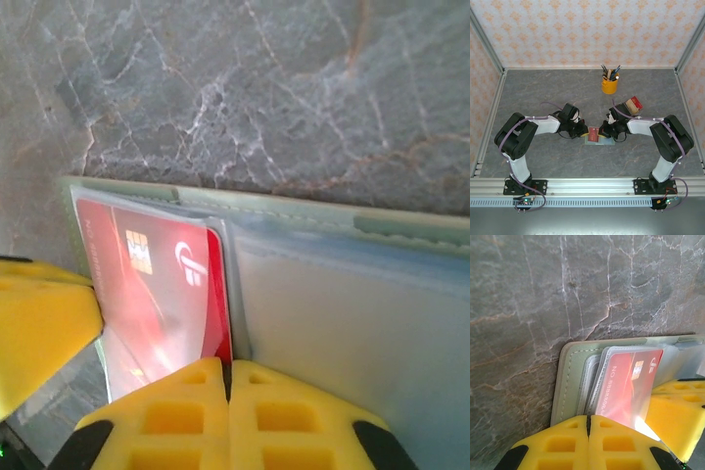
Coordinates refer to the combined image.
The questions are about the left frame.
In the gripper's frame of reference, is the card holder near (x=354, y=324) up or down from the jaws' axis, and how much in cm? Format: JSON Positive means up. -> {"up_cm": 2.7}
How much lateral travel brings the tool tip in line with the card holder near (x=354, y=324) in cm? Format: JSON Use signs: + is right. -> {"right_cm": 2.2}
the red card near (x=159, y=284) relative to the jaws, all three axes please
Give it in cm. Format: JSON Use signs: + is right and up and forward. -> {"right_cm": -1.9, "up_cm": 1.5, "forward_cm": 1.8}
